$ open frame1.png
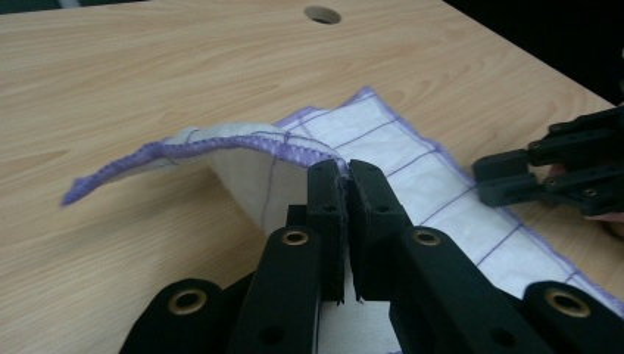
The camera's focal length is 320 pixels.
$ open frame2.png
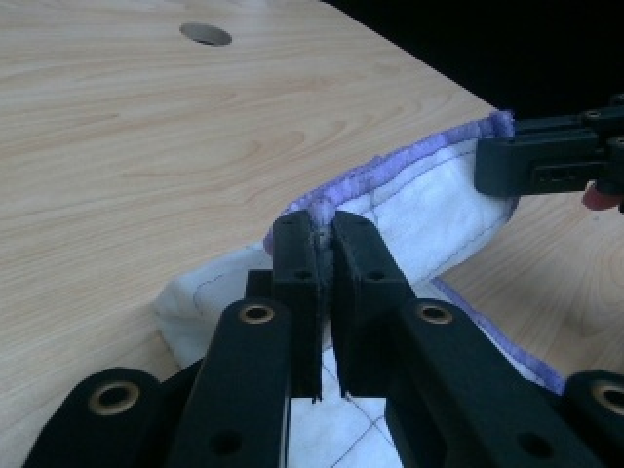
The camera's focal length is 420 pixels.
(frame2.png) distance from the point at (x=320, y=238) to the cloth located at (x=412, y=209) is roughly 0.045 metres
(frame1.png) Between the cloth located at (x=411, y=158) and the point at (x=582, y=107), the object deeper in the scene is the point at (x=582, y=107).
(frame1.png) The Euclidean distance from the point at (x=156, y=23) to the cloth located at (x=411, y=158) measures 0.295 metres.
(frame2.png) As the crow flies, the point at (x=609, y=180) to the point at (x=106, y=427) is 0.183 metres.
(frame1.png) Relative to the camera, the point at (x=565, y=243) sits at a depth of 0.250 metres.
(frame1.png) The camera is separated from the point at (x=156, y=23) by 0.335 metres.
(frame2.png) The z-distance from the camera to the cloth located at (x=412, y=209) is 0.134 metres.
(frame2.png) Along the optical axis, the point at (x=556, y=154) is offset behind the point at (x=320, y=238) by 0.064 metres.
